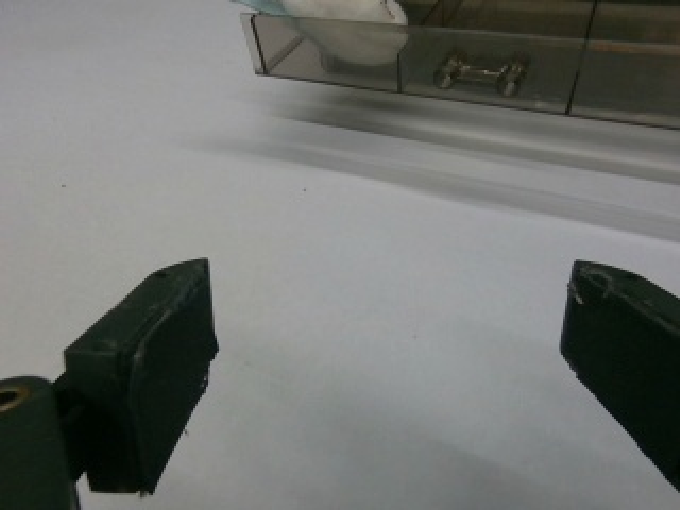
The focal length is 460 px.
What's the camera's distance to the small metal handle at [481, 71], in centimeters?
18.2 cm
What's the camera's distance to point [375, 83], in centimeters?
21.1 cm
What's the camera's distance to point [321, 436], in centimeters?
12.9 cm
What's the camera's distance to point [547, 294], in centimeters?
15.9 cm
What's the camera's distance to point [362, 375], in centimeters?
14.2 cm
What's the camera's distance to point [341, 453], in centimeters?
12.5 cm
